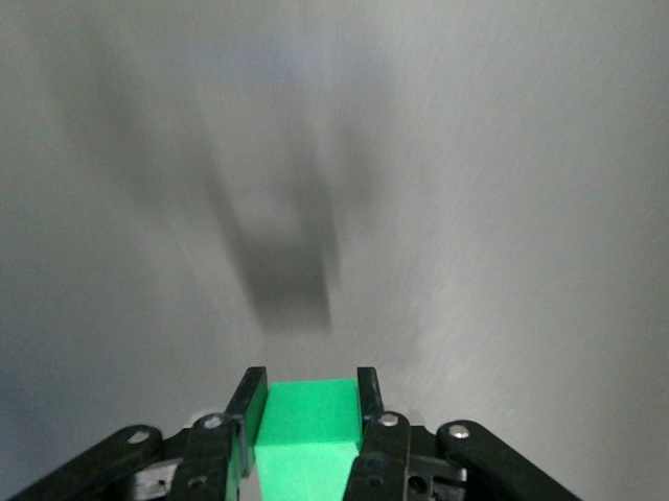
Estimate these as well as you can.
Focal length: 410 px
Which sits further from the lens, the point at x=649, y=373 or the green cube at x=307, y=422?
The point at x=649, y=373.
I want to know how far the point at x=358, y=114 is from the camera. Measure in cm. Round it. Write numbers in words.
Eighteen centimetres.
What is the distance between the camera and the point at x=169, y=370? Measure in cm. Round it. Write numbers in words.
Twenty-three centimetres.
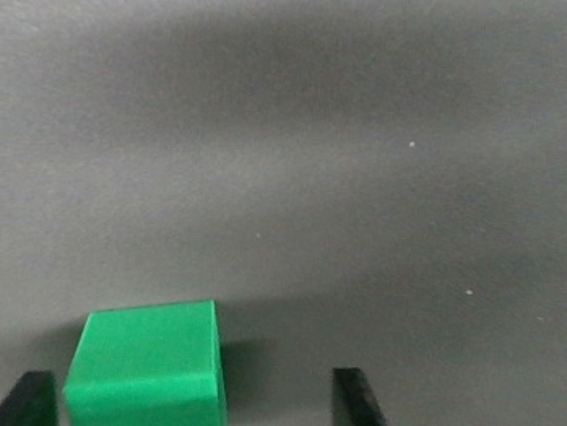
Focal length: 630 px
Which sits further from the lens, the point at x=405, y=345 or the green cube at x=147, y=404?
The point at x=405, y=345.
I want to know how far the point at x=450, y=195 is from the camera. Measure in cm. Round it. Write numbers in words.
Seventeen centimetres.
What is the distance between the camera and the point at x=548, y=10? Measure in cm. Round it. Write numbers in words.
Fifteen centimetres.
